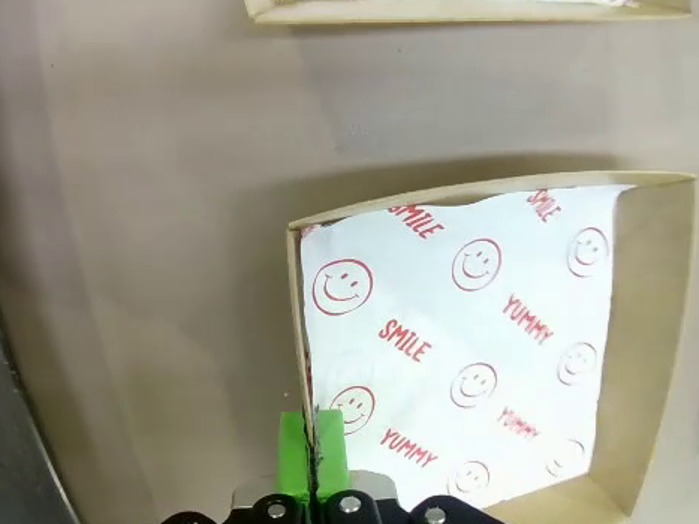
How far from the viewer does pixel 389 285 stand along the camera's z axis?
6.75 inches

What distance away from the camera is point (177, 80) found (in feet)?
0.48

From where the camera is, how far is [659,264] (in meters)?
0.17

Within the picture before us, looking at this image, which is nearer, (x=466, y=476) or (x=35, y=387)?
(x=35, y=387)

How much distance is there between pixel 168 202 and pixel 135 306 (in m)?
0.04

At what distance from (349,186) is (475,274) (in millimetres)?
51

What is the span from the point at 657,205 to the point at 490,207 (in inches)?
2.40

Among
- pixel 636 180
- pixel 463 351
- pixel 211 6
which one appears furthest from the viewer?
pixel 463 351

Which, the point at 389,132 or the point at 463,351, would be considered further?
the point at 463,351

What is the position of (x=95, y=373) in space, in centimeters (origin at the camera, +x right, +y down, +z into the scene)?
(-8.6, 3.8, 16.7)

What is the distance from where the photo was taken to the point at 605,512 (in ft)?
0.65

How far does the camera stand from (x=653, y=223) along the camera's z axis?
0.17m

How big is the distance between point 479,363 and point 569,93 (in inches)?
3.83

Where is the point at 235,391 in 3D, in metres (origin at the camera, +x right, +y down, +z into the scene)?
(-0.038, 0.044, 0.176)

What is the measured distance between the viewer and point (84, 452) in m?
0.17

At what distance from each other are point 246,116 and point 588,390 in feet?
0.54

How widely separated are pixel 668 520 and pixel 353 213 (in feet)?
0.81

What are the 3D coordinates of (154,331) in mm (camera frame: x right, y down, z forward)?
(-63, 22, 166)

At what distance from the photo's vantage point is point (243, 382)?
0.574ft

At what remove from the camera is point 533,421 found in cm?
19.8

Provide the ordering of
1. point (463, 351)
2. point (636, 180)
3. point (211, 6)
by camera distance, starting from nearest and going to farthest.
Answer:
point (211, 6), point (636, 180), point (463, 351)

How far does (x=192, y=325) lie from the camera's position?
0.17 meters

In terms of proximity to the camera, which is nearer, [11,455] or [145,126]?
[145,126]
